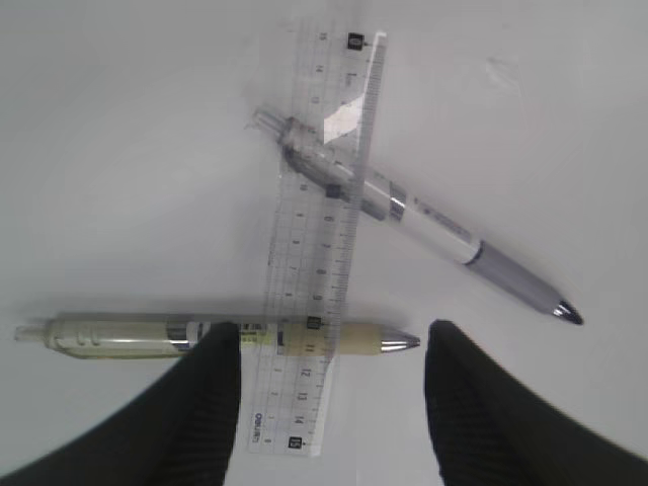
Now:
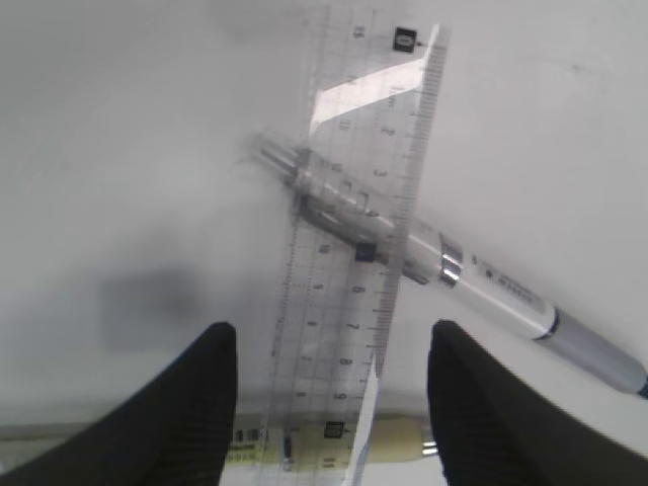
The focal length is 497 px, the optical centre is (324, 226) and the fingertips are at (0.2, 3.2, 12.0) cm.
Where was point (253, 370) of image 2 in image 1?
[256, 276]
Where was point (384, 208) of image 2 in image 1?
[345, 159]
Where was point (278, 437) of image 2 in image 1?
[274, 329]
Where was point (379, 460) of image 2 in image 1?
[348, 352]
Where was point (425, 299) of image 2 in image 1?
[381, 231]
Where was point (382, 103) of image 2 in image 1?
[341, 85]
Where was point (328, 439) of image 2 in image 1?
[309, 330]
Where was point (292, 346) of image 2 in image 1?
[282, 258]
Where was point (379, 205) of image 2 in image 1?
[342, 157]
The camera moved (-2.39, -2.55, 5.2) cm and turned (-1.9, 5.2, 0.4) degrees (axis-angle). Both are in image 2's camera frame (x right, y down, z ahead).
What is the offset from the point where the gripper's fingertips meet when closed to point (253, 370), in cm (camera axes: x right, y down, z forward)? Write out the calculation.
In image 1: (256, 276)
Lens distortion: small
Without the rotation = (256, 276) rotated by (1.9, -5.2, -0.4) degrees = (210, 261)
Disparity in y = 261 − 370 = -109 px
Pixels from centre = 261 − 226 = 35 px
Depth = (focal length × move down − pixels from centre × move ahead) / disparity = (497 × (-2.55) − 35 × 5.2) / (-109) = (-1267.35 − 182) / (-109) = -1449.35 / (-109) = 13.3 cm
Right of the camera = (x − centre x) × depth / focal length = (253 − 324) × 13.3 / 497 = -1.9 cm
Down from the camera = (y − centre y) × depth / focal length = (370 − 226) × 13.3 / 497 = 3.9 cm
From the fingertips = (right, down, depth) − fingertips = (-1.9, 3.9, 13.3) − (0.2, 3.2, 12.0) = (-2.1, 0.7, 1.3) cm
Between the fingers? maybe
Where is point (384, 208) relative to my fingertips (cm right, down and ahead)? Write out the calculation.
In image 1: (345, 159)
Lens distortion: small
Without the rotation = (345, 159) rotated by (1.9, -5.2, -0.4) degrees = (299, 142)
Disparity in x = 299 − 384 = -85 px
Pixels from centre = 299 − 324 = -25 px
Depth = (focal length × move right − pixels from centre × move ahead) / disparity = (497 × (-2.39) − (-25) × 5.2) / (-85) = (-1187.83 − (-130)) / (-85) = -1057.83 / (-85) = 12.4 cm
Right of the camera = (x − centre x) × depth / focal length = (384 − 324) × 12.4 / 497 = 1.5 cm
Down from the camera = (y − centre y) × depth / focal length = (208 − 226) × 12.4 / 497 = -0.4 cm
From the fingertips = (right, down, depth) − fingertips = (1.5, -0.4, 12.4) − (0.2, 3.2, 12.0) = (1.3, -3.6, 0.4) cm
Between the fingers? no
